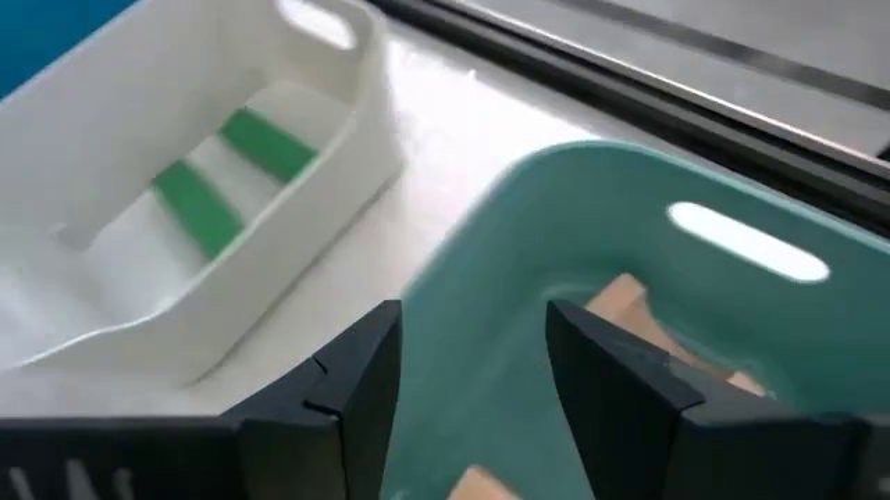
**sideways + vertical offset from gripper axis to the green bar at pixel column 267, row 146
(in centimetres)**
Left by 10.9 centimetres; up by 1.9 centimetres

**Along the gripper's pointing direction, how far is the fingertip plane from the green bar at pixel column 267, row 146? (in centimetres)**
16.4 centimetres

